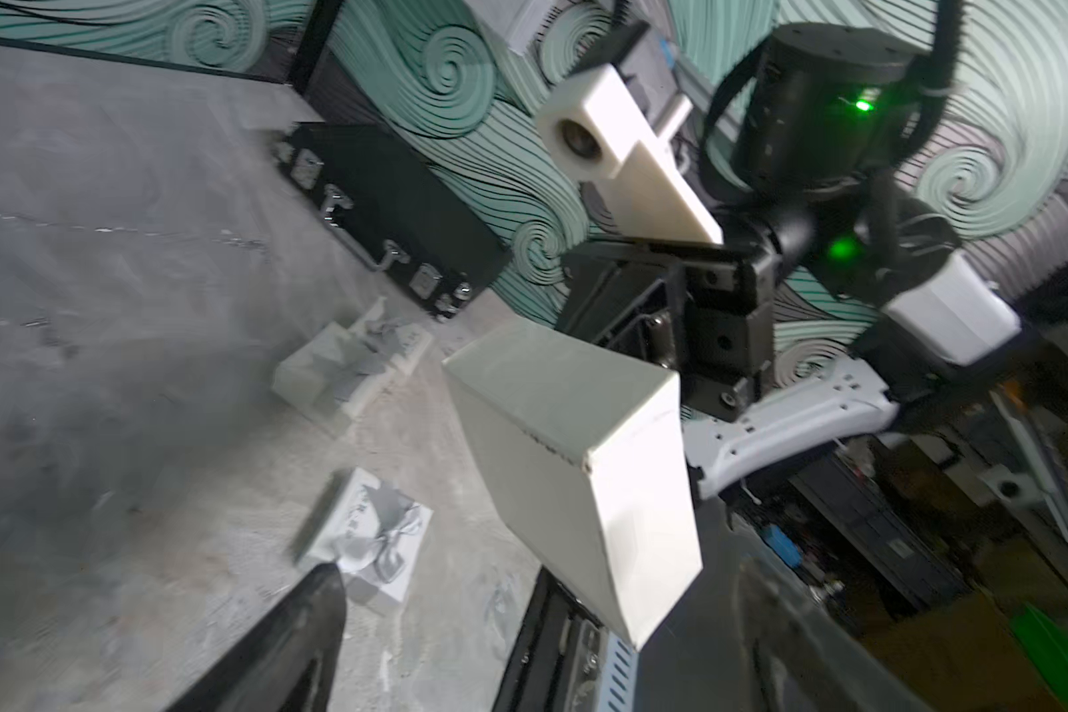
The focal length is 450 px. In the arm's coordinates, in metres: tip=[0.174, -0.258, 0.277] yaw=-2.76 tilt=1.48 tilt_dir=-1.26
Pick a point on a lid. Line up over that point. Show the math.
Lid: pixel (373, 535)
Spot straight below the gripper: below the picture
Error right in the picture ≈ 0.026 m
Error up in the picture ≈ 0.143 m
Picture right, in the arm's axes = (cos(yaw), sin(yaw)) = (cos(-2.76), sin(-2.76)) = (-0.928, -0.372)
Picture up, in the arm's axes = (-sin(yaw), cos(yaw)) = (0.372, -0.928)
Move = error right × picture right + error up × picture up = 0.026 × (-0.928, -0.372) + 0.143 × (0.372, -0.928) = (0.029, -0.142) m
New position = tip + move = (0.174, -0.258) + (0.029, -0.142) = (0.203, -0.400) m
Distance to move = √(0.029² + (-0.142)²) = 0.145 m
Already lined up (within 0.02 m)? 0.145 ≥ 0.02, so no
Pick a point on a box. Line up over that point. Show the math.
Box: pixel (573, 465)
Spot straight below the gripper: below the picture
Error right in the picture ≈ -0.001 m
Error up in the picture ≈ 0.017 m
Picture right, in the arm's axes = (cos(yaw), sin(yaw)) = (cos(-2.76), sin(-2.76)) = (-0.928, -0.372)
Picture up, in the arm's axes = (-sin(yaw), cos(yaw)) = (0.372, -0.928)
Move = error right × picture right + error up × picture up = -0.001 × (-0.928, -0.372) + 0.017 × (0.372, -0.928) = (0.007, -0.015) m
New position = tip + move = (0.174, -0.258) + (0.007, -0.015) = (0.181, -0.273) m
Distance to move = √(0.007² + (-0.015)²) = 0.017 m
Already lined up (within 0.02 m)? 0.017 < 0.02, so yes
